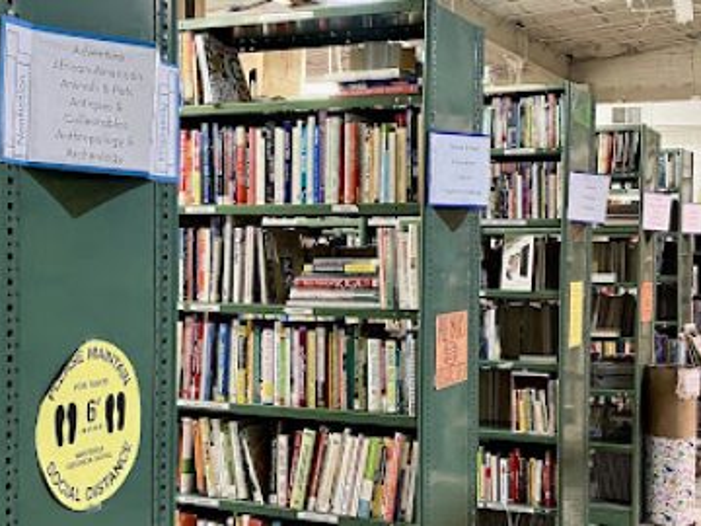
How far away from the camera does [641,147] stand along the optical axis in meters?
6.75

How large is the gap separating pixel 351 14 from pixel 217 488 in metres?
1.67

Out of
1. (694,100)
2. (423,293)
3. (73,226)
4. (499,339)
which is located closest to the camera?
(73,226)

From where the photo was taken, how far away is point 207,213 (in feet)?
13.5

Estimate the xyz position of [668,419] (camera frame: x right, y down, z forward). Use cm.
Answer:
(168, 83, 636)

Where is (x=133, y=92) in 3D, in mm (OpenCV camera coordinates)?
(-387, -303, 2125)

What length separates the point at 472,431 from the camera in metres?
4.21

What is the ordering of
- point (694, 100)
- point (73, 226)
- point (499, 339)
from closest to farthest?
point (73, 226) < point (499, 339) < point (694, 100)

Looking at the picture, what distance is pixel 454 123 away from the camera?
155 inches

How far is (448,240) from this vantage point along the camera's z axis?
3932mm

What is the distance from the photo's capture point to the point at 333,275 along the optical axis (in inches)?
157

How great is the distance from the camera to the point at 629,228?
661 cm

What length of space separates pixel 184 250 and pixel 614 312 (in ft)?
11.1

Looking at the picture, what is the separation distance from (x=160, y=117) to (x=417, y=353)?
179cm

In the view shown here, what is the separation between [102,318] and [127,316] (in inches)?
3.2

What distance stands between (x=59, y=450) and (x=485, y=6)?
27.8ft

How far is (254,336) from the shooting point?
4060mm

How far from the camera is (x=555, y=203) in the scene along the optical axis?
5496mm

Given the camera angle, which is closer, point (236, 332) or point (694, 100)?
point (236, 332)

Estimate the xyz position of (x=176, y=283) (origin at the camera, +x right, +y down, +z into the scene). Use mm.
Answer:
(-352, 41, 2407)

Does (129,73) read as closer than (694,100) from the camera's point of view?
Yes

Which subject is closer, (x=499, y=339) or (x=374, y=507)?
(x=374, y=507)

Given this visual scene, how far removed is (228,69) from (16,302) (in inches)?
95.7
